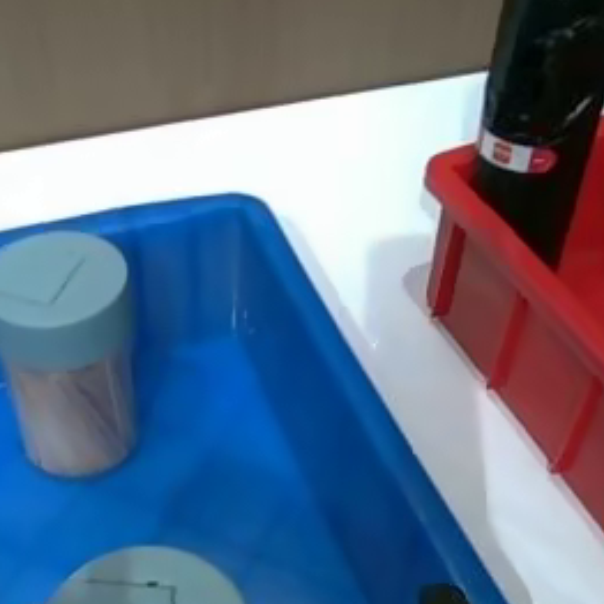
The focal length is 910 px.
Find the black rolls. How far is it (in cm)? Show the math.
Location: (556, 44)
Edge pixels: (488, 80), (603, 105)
Size in the image = √((603 - 488)² + (105 - 80)²) = 118 px
Actual size ≈ 4.1 cm
Depth = focal length × actual size / size in the image = 910 × 4.1 / 118 = 31.6 cm
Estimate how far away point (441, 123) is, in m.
0.539
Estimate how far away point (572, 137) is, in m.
0.325
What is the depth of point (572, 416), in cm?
32.4
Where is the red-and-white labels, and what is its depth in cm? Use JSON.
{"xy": [510, 148], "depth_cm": 33.2}
